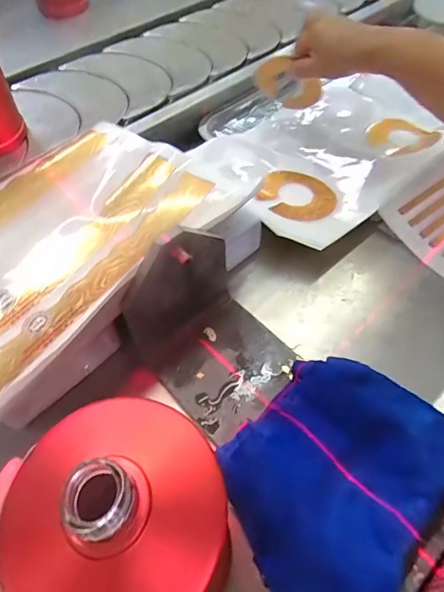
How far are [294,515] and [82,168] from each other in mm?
370

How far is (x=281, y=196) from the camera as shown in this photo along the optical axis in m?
0.46

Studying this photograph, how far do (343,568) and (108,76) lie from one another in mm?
618

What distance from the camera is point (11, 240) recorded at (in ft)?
1.36

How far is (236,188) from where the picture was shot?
48.0cm

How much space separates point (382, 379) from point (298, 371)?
63 mm

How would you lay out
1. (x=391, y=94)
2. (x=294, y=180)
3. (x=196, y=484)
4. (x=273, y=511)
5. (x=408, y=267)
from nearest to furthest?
(x=196, y=484) → (x=273, y=511) → (x=408, y=267) → (x=294, y=180) → (x=391, y=94)

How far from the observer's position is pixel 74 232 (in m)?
0.41

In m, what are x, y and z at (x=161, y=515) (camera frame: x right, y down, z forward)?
(-0.026, 0.090, 0.192)

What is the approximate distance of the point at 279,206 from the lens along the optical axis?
456 millimetres

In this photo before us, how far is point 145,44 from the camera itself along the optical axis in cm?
65.3

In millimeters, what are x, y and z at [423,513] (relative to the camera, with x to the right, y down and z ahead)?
(127, 135, 296)

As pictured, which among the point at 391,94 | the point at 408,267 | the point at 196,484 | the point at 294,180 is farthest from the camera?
the point at 391,94

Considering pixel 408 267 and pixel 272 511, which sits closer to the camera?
pixel 272 511

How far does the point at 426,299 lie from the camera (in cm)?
42.6

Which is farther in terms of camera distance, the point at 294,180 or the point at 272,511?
the point at 294,180

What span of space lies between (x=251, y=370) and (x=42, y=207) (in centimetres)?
26.5

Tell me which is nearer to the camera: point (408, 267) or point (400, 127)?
point (408, 267)

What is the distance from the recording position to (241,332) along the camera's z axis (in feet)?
1.30

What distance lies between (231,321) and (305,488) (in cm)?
15.0

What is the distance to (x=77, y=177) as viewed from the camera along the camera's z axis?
0.45 m

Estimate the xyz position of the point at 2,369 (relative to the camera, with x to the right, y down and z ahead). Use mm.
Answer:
(-160, 52, 322)

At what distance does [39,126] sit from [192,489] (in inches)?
20.00
